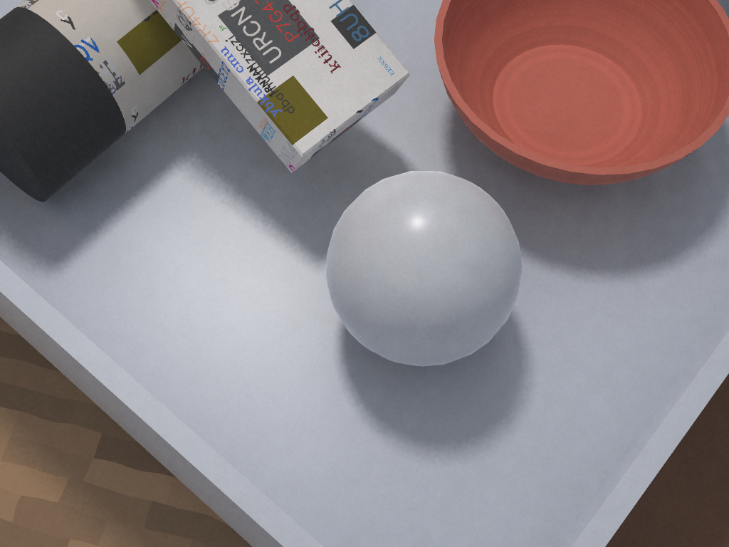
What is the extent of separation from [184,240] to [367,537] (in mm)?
133

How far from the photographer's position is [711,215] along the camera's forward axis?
37.0cm

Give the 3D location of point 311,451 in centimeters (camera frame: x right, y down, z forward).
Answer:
(-1.8, 6.2, 32.5)

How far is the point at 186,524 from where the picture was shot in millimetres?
316

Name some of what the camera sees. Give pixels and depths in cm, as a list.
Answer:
- bowl (586, 82): 39.3 cm

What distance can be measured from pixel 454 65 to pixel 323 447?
0.158 m

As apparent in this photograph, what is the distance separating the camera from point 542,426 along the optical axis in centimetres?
33.0

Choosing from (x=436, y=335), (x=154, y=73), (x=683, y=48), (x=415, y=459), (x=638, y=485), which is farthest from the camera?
(x=683, y=48)

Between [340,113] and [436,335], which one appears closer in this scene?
[436,335]

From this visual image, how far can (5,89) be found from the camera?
0.320 m

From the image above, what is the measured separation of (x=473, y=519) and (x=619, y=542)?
0.165ft

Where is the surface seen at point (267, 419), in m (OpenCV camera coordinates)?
(-0.034, 0.052, 0.329)

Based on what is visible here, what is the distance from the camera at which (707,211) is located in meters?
0.370

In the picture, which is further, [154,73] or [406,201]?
[154,73]

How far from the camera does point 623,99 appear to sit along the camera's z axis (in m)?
0.389

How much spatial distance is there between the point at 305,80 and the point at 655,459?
0.174 metres

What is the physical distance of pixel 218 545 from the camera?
0.313 meters

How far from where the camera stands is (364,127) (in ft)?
1.264
